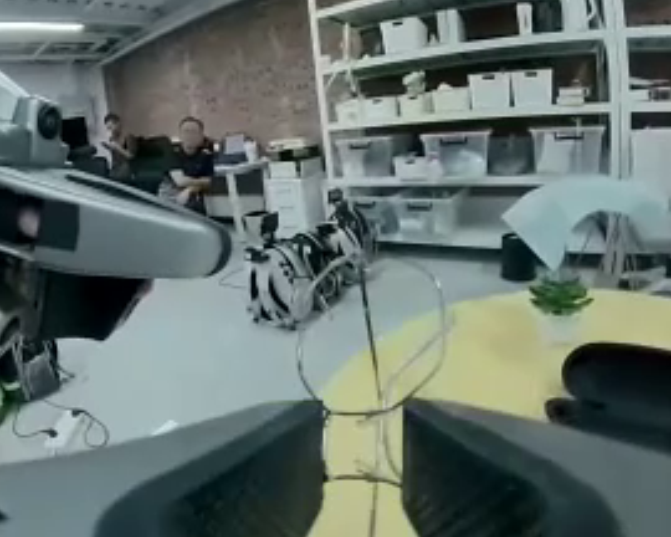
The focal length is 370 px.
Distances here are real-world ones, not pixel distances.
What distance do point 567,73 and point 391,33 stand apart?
1293 millimetres

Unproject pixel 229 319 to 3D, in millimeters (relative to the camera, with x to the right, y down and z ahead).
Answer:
(-621, 306, 2195)

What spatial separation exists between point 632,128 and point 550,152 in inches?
27.69

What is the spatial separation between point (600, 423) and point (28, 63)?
257.05 inches

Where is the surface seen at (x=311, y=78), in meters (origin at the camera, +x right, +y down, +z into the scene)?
(-0.241, -1.772, 3.223)

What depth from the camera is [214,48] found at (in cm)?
370.2

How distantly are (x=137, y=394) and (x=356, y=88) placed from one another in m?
2.403

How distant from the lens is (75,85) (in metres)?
4.588

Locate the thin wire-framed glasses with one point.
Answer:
[371,334]

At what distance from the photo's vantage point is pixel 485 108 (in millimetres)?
2009

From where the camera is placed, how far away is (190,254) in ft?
0.515

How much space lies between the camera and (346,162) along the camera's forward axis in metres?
2.680

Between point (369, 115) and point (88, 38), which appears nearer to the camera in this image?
point (369, 115)

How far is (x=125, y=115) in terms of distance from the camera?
4.981 metres

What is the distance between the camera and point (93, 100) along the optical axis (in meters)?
4.843

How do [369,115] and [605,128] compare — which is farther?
[369,115]

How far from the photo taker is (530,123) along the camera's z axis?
2.262 m

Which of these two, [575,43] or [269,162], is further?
[269,162]
